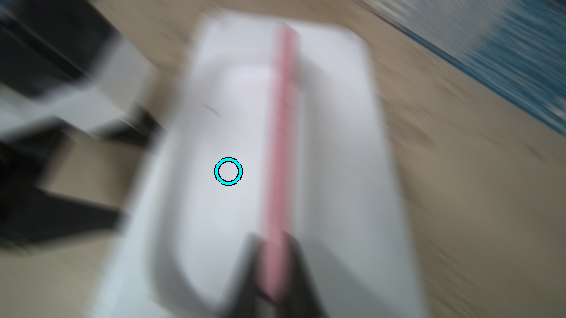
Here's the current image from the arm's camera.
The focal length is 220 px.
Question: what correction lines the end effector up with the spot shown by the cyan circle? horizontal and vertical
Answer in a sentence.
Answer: 0.9 inches left and 0.4 inches up should do it.

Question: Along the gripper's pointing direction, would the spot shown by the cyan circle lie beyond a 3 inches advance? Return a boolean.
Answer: false

